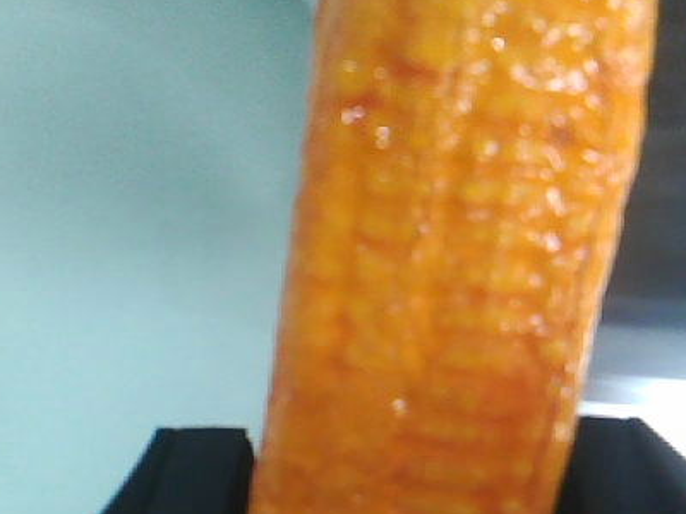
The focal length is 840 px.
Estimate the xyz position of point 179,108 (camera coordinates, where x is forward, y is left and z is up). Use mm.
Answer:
(211, 40, 37)

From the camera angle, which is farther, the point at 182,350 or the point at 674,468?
the point at 182,350

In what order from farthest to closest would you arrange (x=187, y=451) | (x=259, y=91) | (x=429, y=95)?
(x=259, y=91) > (x=187, y=451) > (x=429, y=95)

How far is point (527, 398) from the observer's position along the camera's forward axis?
9.2 centimetres

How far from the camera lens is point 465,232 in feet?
0.291

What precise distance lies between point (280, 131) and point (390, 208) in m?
0.121

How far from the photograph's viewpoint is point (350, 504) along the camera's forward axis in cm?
9.4

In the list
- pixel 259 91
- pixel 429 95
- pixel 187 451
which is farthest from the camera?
pixel 259 91

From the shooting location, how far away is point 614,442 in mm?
105

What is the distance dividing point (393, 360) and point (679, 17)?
0.103 m

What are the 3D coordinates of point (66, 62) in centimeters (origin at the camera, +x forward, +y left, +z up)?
(21.6, 6.9, 4.9)

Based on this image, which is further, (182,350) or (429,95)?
(182,350)

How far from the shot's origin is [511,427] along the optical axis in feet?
0.302

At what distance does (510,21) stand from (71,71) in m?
0.157

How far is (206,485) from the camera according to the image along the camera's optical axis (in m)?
0.101

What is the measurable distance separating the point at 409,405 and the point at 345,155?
0.092 ft

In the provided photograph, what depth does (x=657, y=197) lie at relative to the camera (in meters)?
0.160

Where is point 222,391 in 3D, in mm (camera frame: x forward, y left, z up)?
(216, 31, -34)

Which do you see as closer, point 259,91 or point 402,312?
point 402,312

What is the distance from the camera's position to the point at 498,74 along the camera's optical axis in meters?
0.087

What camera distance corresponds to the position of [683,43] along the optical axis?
15.6 centimetres

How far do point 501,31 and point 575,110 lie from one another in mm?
12

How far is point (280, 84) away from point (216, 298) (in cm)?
5.6
